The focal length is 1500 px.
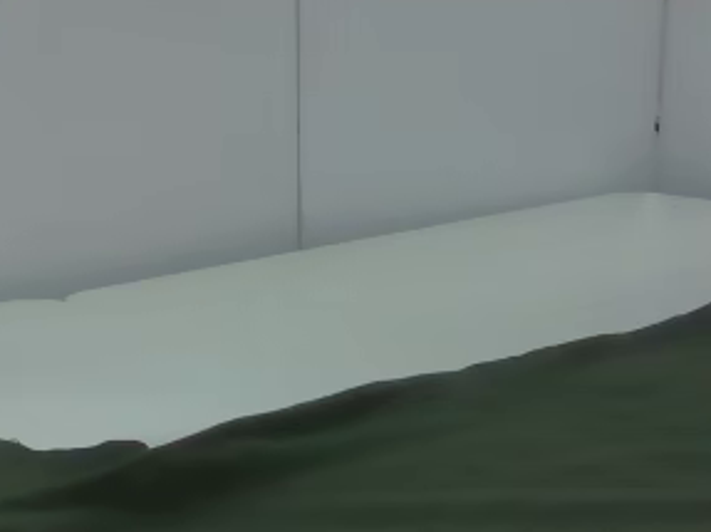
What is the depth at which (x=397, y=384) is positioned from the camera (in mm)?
719

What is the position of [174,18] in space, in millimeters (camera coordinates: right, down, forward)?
(-125, -171, 1040)

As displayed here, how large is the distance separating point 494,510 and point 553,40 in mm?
771

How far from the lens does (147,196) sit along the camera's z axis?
1047 mm

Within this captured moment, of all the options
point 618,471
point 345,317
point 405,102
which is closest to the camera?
point 618,471

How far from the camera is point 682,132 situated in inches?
53.31

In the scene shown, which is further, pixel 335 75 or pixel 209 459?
pixel 335 75

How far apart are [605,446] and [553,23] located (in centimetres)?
68.8

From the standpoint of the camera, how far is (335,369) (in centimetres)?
78.4

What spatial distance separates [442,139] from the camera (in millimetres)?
1219

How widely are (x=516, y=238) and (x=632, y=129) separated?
0.263 metres

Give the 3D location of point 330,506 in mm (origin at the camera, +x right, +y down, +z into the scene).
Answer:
(-9, 93, 574)

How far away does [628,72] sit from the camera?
1343 mm

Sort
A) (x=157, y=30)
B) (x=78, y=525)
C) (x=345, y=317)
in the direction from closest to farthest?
(x=78, y=525) < (x=345, y=317) < (x=157, y=30)

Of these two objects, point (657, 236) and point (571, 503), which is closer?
point (571, 503)

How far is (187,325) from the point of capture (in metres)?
0.887

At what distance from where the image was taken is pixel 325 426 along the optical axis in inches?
26.15

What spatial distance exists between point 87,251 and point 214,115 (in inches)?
5.44

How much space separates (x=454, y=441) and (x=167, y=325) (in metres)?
0.284

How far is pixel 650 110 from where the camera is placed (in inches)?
53.91

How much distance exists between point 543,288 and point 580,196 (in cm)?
36.8

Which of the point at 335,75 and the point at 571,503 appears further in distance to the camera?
the point at 335,75

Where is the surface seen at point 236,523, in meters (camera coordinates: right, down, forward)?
(-0.044, 0.096, 0.554)
